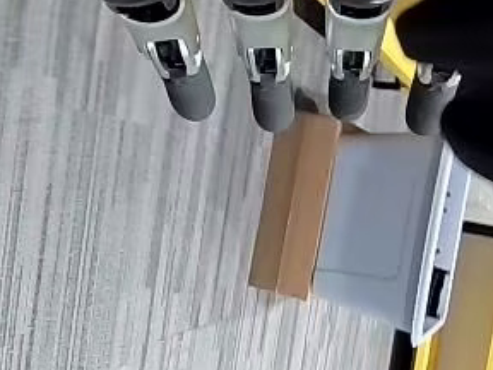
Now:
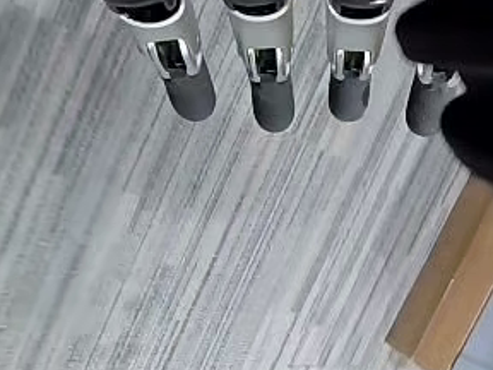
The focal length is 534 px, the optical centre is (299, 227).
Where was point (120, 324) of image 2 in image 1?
out of view
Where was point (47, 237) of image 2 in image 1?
out of view
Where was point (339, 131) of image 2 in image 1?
[132, 95]
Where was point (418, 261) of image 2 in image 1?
[254, 201]
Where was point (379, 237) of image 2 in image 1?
[209, 189]
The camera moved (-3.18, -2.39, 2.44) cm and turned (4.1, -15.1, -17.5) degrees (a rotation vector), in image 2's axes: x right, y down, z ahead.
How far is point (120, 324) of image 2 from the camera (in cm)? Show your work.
Same point in image 1: out of view, so can't triangulate
Estimated depth ≈ 67.5 cm
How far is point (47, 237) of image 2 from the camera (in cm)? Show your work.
Same point in image 1: out of view, so can't triangulate
Estimated depth ≈ 57.9 cm
